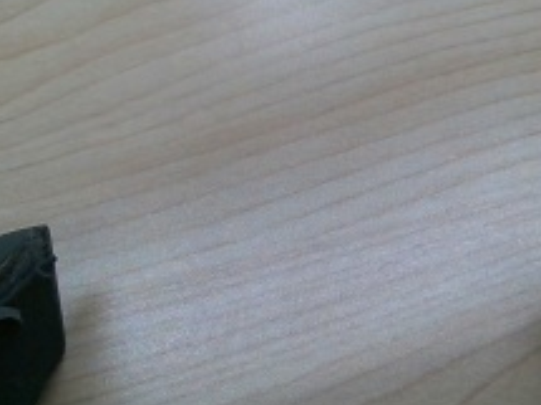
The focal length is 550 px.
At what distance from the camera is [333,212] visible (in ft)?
0.350

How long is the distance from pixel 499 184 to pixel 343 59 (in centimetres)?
4.4

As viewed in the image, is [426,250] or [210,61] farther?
[210,61]

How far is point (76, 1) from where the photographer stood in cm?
13.4

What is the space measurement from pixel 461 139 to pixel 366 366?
52 mm

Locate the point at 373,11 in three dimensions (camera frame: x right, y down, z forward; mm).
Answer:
(24, -45, 131)

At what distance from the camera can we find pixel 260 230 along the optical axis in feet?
0.345

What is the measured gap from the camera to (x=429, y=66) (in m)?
0.123

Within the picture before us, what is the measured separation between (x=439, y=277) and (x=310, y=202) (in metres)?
0.028

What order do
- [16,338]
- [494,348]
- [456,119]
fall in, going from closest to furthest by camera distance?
[16,338]
[494,348]
[456,119]

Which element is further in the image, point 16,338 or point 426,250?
point 426,250

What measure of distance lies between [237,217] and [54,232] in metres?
0.036

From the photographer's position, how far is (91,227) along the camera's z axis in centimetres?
10.6

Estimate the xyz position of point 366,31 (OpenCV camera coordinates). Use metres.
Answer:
(0.022, -0.039, 0.128)

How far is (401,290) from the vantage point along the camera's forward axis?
0.099m

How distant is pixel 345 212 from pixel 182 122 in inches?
1.56

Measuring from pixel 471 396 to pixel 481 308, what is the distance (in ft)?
0.053

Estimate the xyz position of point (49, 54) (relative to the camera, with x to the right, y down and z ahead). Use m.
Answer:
(-0.050, -0.034, 0.126)

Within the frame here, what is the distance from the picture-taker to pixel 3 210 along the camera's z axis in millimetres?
108

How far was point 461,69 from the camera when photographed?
0.403 ft

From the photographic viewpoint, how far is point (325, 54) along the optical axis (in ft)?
0.410

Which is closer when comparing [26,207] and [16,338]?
[16,338]

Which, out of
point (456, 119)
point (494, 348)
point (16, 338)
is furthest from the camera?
point (456, 119)
